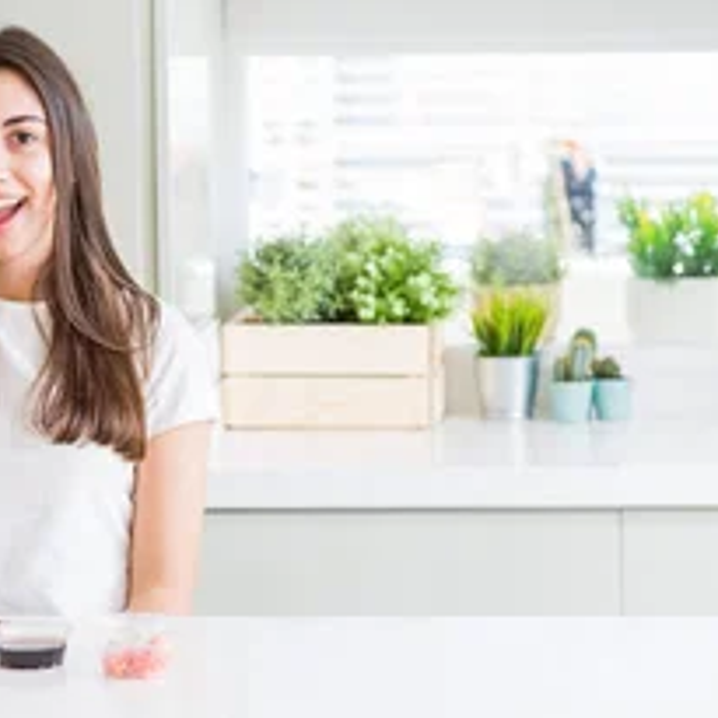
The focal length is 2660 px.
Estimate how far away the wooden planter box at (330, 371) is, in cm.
394.3
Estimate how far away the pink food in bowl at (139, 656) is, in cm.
223.4
